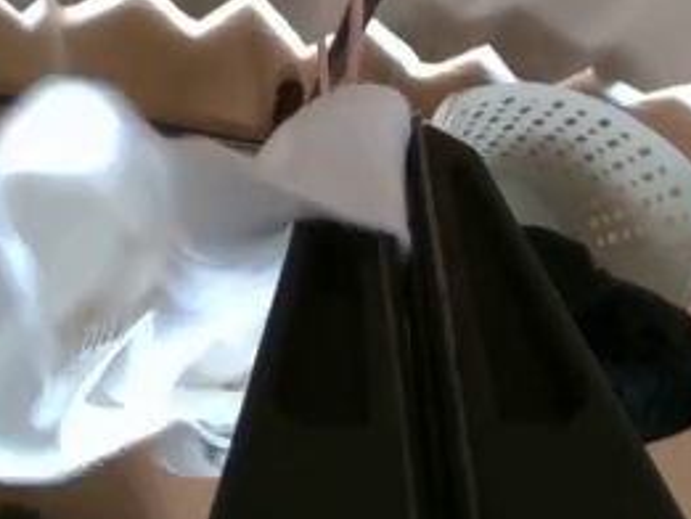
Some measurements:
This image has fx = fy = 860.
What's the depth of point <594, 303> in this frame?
Around 1014 mm.

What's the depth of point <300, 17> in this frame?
Around 1300 mm.

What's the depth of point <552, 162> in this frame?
Around 1326 mm.

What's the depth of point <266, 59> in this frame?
Around 1400 mm.

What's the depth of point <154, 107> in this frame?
Around 1350 mm.

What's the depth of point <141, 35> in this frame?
Around 1368 mm.

